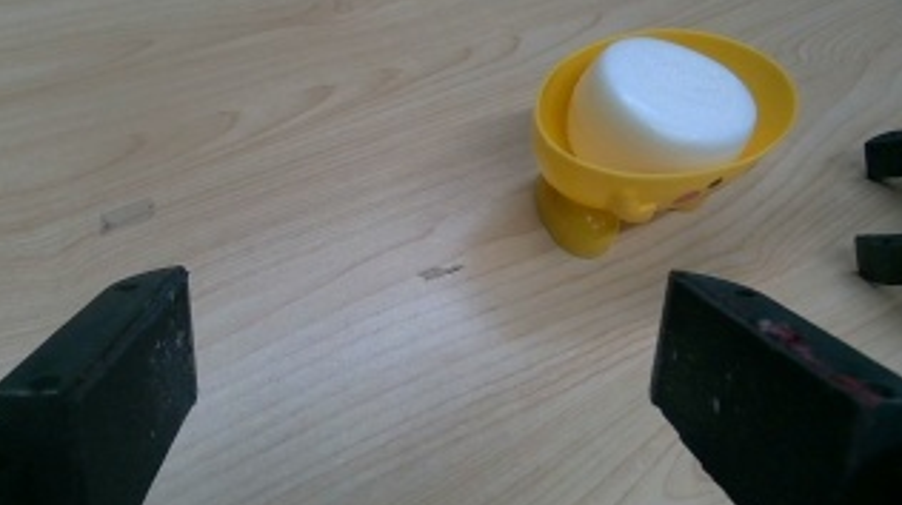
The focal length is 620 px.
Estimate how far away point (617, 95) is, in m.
0.224
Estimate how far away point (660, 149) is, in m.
0.219
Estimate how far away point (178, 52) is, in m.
0.300
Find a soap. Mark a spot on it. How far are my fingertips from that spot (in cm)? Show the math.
Where the fingertips would meet: at (418, 309), depth ≈ 11.4 cm
Soap: at (660, 112), depth ≈ 22.1 cm
Ahead = object depth − fingertip depth = 22.1 − 11.4 = 10.7 cm
Right of the fingertips ≈ 9.6 cm
Down from the fingertips ≈ -6.3 cm
Straight-line distance = √(ahead² + right² + down²) = √(10.7² + 9.6² + (-6.3)²) = 15.7 cm
